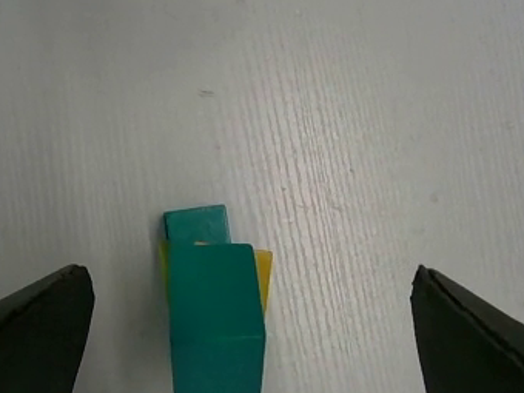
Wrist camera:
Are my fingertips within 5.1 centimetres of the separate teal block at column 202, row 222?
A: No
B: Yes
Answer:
A
